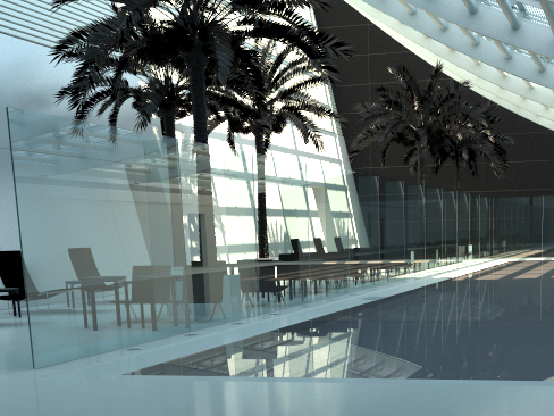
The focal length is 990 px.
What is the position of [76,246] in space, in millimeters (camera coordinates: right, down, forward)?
(-2271, 454, 11766)

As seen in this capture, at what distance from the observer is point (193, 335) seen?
13.9 meters

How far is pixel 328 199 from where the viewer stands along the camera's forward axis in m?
21.2

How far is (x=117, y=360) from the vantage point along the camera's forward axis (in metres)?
11.5

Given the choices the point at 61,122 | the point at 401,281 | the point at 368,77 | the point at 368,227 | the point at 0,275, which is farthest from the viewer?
the point at 368,77

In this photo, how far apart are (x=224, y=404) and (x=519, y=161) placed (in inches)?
1565

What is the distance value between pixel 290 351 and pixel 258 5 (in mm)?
6219

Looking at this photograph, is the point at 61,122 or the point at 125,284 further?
the point at 125,284

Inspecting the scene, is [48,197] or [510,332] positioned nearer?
[48,197]

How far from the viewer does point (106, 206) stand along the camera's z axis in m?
12.5

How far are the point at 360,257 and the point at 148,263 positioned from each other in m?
10.6

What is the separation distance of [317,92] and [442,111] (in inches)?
428

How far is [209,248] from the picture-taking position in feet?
50.1

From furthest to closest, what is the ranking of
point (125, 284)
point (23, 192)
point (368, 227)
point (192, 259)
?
point (368, 227), point (192, 259), point (125, 284), point (23, 192)

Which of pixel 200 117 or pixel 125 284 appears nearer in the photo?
pixel 125 284

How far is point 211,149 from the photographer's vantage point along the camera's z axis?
51.2 ft

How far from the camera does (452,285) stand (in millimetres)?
25110

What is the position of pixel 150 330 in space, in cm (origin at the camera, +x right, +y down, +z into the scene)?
(-168, 159, 1329)

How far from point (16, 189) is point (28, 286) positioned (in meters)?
0.99

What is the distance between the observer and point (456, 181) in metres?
43.7

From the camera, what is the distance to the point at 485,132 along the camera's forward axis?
119ft

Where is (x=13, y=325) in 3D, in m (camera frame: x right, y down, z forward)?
(-4.29, 1.91, 16.57)

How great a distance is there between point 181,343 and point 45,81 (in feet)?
43.0
